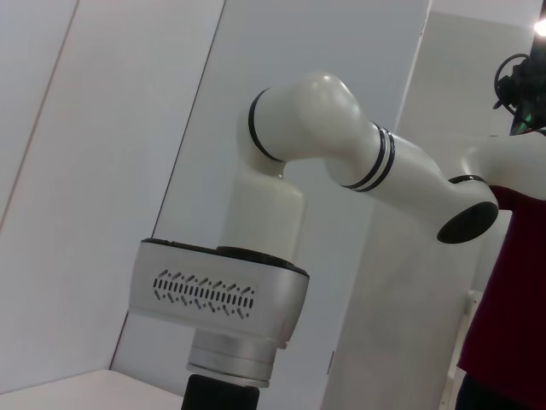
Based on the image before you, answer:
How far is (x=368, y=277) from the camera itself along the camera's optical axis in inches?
75.61

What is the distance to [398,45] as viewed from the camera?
1.00 meters

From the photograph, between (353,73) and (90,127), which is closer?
(90,127)

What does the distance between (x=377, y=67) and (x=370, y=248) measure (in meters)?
1.04

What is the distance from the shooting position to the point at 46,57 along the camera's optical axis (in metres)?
0.63

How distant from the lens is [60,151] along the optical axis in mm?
695

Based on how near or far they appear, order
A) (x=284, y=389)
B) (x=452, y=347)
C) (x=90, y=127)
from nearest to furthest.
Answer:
(x=90, y=127) < (x=284, y=389) < (x=452, y=347)

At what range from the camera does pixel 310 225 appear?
97.7 centimetres

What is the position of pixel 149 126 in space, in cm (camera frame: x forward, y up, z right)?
(89.4, 13.8, -20.2)

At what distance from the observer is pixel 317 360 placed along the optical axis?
3.113 ft

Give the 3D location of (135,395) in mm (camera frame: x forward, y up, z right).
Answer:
(869, -313, -219)

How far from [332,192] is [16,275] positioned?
0.55 meters

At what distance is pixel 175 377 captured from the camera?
964 millimetres

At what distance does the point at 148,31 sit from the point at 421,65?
4.802ft

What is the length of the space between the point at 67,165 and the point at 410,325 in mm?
1483

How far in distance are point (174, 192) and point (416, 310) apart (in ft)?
3.93

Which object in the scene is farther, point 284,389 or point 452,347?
point 452,347

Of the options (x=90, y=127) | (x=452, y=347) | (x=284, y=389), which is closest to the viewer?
(x=90, y=127)

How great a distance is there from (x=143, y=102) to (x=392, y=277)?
1312 mm

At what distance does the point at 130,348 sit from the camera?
98.0 centimetres

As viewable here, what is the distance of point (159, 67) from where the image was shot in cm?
87.6

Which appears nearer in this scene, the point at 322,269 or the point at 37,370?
the point at 37,370

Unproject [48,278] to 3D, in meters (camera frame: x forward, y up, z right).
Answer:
(0.740, -0.100, -0.309)
